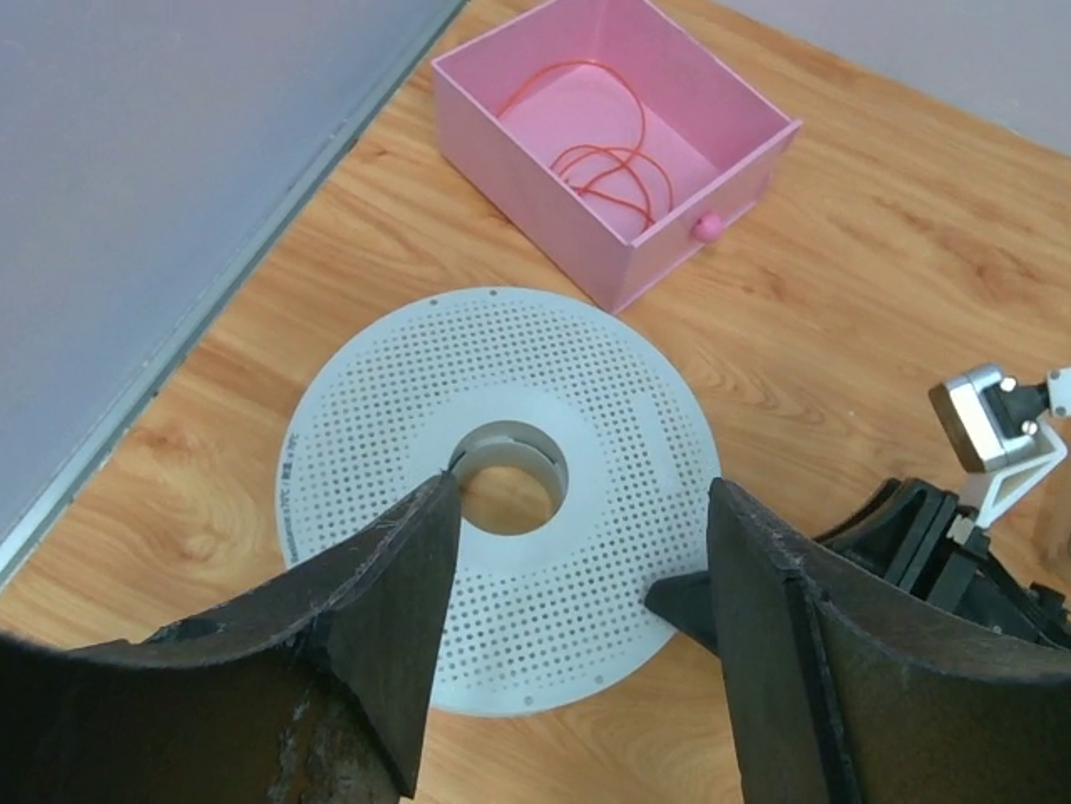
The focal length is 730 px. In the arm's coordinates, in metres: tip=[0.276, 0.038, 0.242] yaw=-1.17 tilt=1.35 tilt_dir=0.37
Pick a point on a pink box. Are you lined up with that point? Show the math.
Pink box: at (538, 82)
Where the gripper would land if it went straight down: (530, 628)
Offset right in the picture ≈ -0.007 m
Offset up in the picture ≈ 0.368 m
Picture right, in the arm's axes = (cos(yaw), sin(yaw)) = (cos(-1.17), sin(-1.17)) = (0.390, -0.921)
Picture up, in the arm's axes = (-sin(yaw), cos(yaw)) = (0.921, 0.390)
Move = offset right · picture right + offset up · picture up = -0.007 · (0.390, -0.921) + 0.368 · (0.921, 0.390) = (0.336, 0.150) m
Goal = tip + move = (0.276, 0.038) + (0.336, 0.150) = (0.612, 0.188) m
Length of the move = √(0.336² + 0.150²) = 0.368 m
Lined up (within 0.02 m)? 0.368 ≥ 0.02, so no
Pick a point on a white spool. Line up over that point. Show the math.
White spool: at (494, 376)
Where the gripper would land if it went straight down: (530, 628)
Offset right in the picture ≈ -0.022 m
Offset up in the picture ≈ 0.115 m
Picture right, in the arm's axes = (cos(yaw), sin(yaw)) = (cos(-1.17), sin(-1.17)) = (0.390, -0.921)
Picture up, in the arm's axes = (-sin(yaw), cos(yaw)) = (0.921, 0.390)
Move = offset right · picture right + offset up · picture up = -0.022 · (0.390, -0.921) + 0.115 · (0.921, 0.390) = (0.097, 0.065) m
Goal = tip + move = (0.276, 0.038) + (0.097, 0.065) = (0.373, 0.103) m
Length of the move = √(0.097² + 0.065²) = 0.117 m
Lined up already (within 0.02 m)? 0.117 ≥ 0.02, so no
